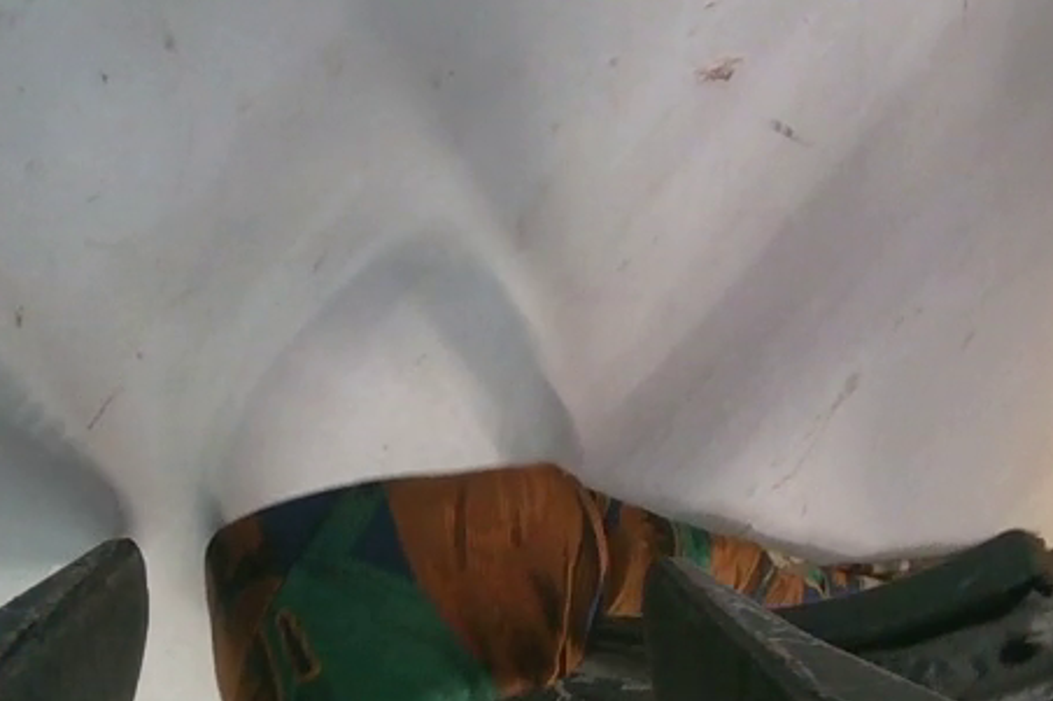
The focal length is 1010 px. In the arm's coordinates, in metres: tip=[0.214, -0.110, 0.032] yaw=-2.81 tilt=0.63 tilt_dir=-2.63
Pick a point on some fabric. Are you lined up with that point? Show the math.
Fabric: pixel (408, 592)
Going straight down, the gripper lands at: (360, 543)
Gap right in the picture ≈ 0.002 m
Gap up in the picture ≈ -0.004 m
Picture right, in the arm's axes = (cos(yaw), sin(yaw)) = (cos(-2.81), sin(-2.81)) = (-0.946, -0.326)
Picture up, in the arm's axes = (-sin(yaw), cos(yaw)) = (0.326, -0.946)
Move = gap right · picture right + gap up · picture up = 0.002 · (-0.946, -0.326) + (-0.004) · (0.326, -0.946) = (-0.003, 0.003) m
Goal = tip + move = (0.214, -0.110) + (-0.003, 0.003) = (0.211, -0.107) m
Length of the move = √((-0.003)² + 0.003²) = 0.004 m
Lined up (within 0.02 m)? 0.004 < 0.02, so yes
